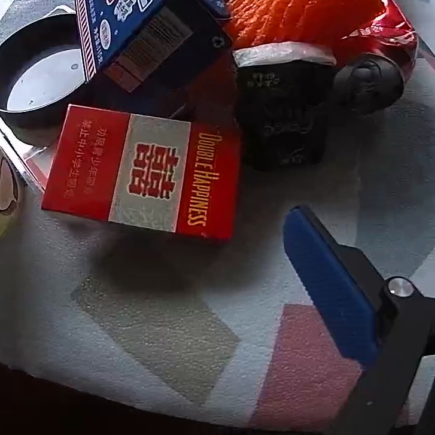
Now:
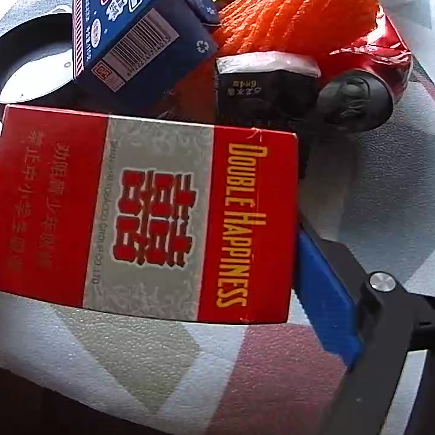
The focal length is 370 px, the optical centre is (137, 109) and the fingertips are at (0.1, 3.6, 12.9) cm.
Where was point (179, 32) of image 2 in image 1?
[193, 29]
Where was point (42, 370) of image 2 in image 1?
[81, 376]
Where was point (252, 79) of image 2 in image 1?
[271, 71]
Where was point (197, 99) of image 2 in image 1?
[215, 93]
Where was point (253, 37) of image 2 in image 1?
[267, 29]
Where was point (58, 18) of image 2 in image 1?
[60, 20]
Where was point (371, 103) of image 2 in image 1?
[383, 84]
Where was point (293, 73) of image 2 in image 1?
[310, 62]
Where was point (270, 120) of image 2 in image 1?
[289, 109]
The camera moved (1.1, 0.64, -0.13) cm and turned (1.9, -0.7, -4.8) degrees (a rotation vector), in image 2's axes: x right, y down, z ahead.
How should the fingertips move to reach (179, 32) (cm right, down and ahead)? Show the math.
In image 1: (193, 29)
Lens distortion: small
Corrected for the turn = (193, 29) rotated by (-1.9, 0.7, 4.8) degrees = (203, 47)
Disparity in x = 203 - 179 = 24 px
Pixels from centre = 203 - 137 = 66 px
Depth = (focal length * move right - pixels from centre * move ahead) / disparity = (370 * 1.1 - 66 * (-0.13)) / 24 = (407 - (-8.58)) / 24 = 415.58 / 24 = 17.3 cm
Right of the camera = (x - centre x) * depth / focal length = (179 - 137) * 17.3 / 370 = 2.0 cm
Down from the camera = (y - centre y) * depth / focal length = (32 - 109) * 17.3 / 370 = -3.6 cm
Offset = (right, down, depth) - fingertips = (2.0, -3.6, 17.3) - (0.1, 3.6, 12.9) = (1.9, -7.2, 4.4) cm
Between the fingers? no
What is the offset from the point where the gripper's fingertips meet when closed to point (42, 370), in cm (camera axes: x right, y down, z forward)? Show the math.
In image 1: (81, 376)
Lens distortion: too large to triangulate
Depth by eye ≈ 14.7 cm
Right of the camera ≈ -4.8 cm
Down from the camera ≈ 13.2 cm
Offset = (right, down, depth) - fingertips = (-4.8, 13.2, 14.7) - (0.1, 3.6, 12.9) = (-4.9, 9.6, 1.8) cm
Between the fingers? no
